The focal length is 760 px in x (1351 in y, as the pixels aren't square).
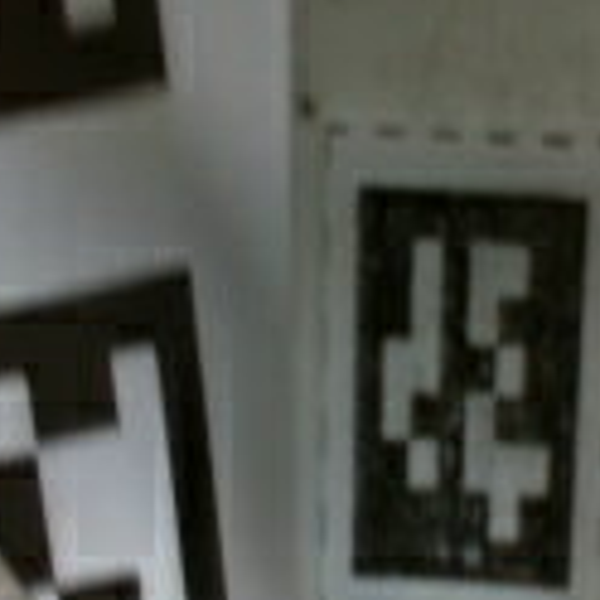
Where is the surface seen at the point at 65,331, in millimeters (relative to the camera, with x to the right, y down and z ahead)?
(-32, 3, 110)

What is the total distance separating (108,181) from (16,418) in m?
0.024

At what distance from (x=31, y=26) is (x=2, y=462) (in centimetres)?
3.5

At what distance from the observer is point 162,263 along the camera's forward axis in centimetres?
10.7

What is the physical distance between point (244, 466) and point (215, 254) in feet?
0.057

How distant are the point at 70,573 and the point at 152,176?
0.035 metres

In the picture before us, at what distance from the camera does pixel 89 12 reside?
0.342 feet

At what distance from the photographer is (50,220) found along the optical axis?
0.356 feet

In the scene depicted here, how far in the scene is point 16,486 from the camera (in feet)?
0.374

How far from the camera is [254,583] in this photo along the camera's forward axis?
111mm

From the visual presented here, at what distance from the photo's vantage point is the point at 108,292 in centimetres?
10.9

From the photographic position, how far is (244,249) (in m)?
0.106

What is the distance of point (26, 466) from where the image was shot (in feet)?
0.372

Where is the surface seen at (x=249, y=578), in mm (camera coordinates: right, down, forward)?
(-7, 23, 112)

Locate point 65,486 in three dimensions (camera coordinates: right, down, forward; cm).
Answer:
(-3.3, 1.5, 11.3)

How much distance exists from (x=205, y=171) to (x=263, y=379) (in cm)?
1.8

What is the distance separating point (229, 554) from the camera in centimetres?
11.1
